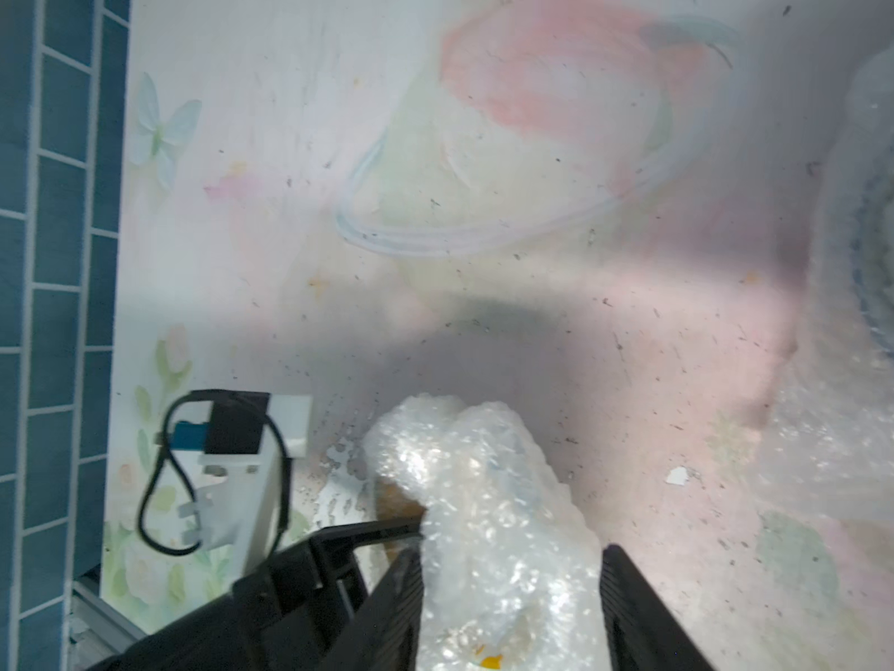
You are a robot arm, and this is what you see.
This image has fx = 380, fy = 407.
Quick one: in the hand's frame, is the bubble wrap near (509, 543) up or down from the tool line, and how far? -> 5.1 centimeters down
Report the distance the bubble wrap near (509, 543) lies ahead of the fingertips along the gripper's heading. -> 4.2 centimeters
